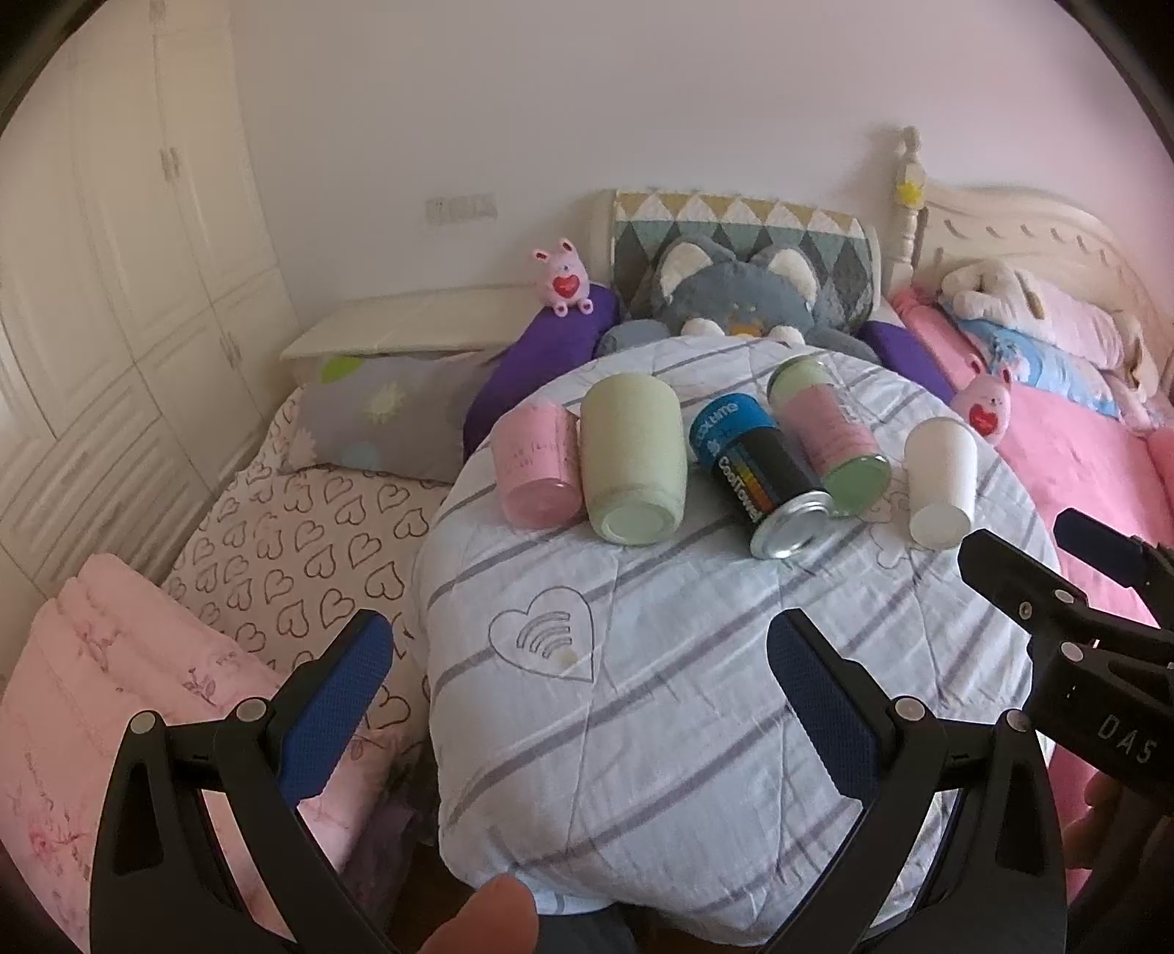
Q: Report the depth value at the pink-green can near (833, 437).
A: About 0.283 m.
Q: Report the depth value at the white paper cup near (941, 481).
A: About 0.246 m.
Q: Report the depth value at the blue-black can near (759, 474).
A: About 0.267 m.
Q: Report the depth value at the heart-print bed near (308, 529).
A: About 0.927 m.
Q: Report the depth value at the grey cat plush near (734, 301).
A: About 0.866 m.
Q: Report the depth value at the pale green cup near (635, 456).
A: About 0.280 m.
